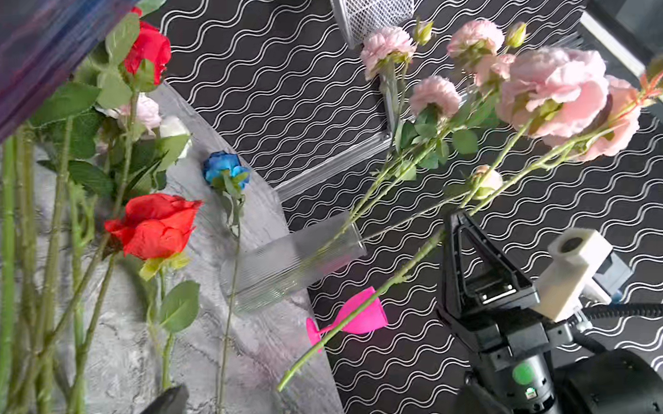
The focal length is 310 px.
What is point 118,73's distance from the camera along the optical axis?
0.900 feet

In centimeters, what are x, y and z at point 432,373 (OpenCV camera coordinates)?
(22.8, 35.4, 70.3)

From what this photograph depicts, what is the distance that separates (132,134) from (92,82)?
5.2 cm

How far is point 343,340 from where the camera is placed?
79.0 cm

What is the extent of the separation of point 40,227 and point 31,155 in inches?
1.96

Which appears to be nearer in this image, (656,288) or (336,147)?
(656,288)

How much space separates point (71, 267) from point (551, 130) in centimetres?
40.1

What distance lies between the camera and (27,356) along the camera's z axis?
0.175 meters

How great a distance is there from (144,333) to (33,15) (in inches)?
9.54

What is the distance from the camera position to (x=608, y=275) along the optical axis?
25.2 cm

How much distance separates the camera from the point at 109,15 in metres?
0.138

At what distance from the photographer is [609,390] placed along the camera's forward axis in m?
0.244

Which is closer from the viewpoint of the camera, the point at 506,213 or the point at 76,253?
the point at 76,253

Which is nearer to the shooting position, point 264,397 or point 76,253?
point 76,253

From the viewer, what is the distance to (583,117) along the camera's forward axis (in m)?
0.260

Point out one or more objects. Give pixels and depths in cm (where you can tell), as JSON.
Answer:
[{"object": "clear ribbed vase", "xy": [295, 263]}, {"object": "pink flower spray", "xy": [561, 94], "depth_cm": 25.4}]

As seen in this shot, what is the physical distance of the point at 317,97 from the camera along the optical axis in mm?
749

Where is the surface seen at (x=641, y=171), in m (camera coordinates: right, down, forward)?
(0.695, -0.073, 0.716)
